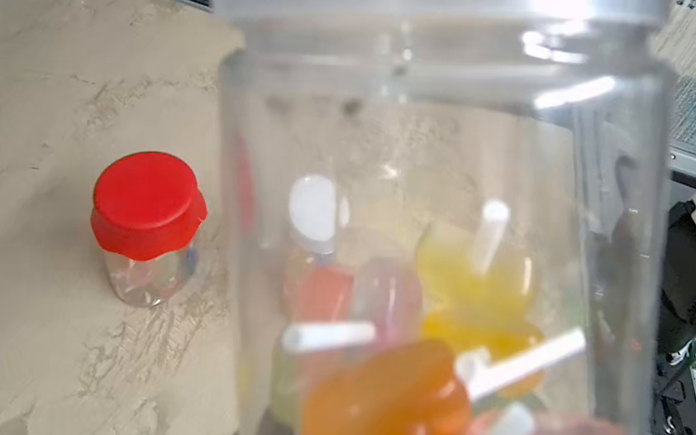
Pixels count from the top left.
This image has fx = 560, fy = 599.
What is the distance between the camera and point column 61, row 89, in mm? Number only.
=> 593
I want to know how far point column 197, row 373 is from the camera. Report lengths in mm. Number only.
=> 454
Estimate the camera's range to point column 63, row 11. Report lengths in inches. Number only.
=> 26.0
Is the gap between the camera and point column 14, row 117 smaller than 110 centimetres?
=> yes
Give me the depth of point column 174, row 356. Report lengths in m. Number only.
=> 0.459
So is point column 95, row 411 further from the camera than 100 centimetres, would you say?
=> no
